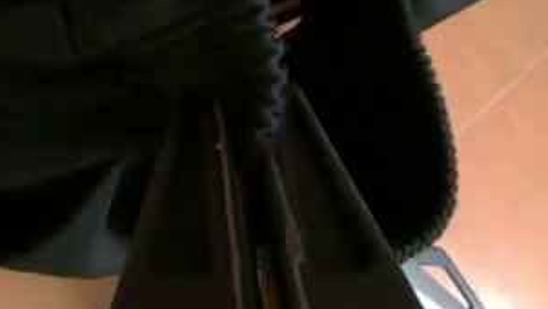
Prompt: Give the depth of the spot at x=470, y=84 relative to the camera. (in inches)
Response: Maybe 57.7 inches.

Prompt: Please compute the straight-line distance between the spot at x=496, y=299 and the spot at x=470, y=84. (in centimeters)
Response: I get 49.0 centimeters.

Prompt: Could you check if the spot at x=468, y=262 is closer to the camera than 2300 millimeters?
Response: Yes

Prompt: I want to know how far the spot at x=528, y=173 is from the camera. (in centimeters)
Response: Looks like 146.9 centimeters.

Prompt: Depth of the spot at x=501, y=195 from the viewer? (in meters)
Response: Approximately 1.452 meters.

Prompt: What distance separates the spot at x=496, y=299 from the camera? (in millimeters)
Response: The camera is 1419 millimeters from the spot at x=496, y=299.

